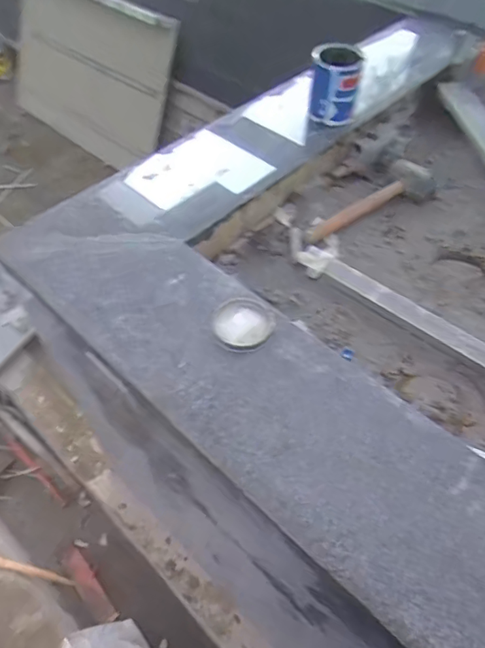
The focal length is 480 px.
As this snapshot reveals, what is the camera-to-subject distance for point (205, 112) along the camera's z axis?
8.876ft

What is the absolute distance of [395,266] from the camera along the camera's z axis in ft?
3.063

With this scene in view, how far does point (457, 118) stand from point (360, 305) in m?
0.688

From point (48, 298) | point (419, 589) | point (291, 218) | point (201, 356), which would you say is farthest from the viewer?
point (291, 218)

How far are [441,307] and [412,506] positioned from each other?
0.430m

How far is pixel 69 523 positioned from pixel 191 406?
1410 millimetres

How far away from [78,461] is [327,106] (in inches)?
53.72

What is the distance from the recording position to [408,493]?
1.782 feet

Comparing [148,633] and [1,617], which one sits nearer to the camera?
[1,617]

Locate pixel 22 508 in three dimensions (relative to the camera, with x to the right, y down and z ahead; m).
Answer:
(-0.783, 0.657, 1.712)

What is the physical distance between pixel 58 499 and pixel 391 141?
1630mm

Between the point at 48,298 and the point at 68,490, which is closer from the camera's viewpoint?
the point at 48,298

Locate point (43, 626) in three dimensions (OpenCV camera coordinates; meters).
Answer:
(-0.568, 0.861, 1.372)

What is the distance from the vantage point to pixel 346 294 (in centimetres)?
86.5

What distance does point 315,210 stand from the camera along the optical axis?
3.644 feet

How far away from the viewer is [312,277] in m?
0.895

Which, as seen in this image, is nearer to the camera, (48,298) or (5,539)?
(48,298)

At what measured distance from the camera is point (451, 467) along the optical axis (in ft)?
1.839

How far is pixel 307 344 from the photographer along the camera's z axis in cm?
66.3

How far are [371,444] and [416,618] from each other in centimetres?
18.2

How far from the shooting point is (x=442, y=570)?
19.46 inches

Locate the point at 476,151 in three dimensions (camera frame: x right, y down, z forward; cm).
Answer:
(55.2, -40.7, 113.5)

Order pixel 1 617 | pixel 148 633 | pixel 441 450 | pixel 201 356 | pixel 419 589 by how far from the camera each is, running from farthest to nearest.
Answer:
1. pixel 148 633
2. pixel 1 617
3. pixel 201 356
4. pixel 441 450
5. pixel 419 589
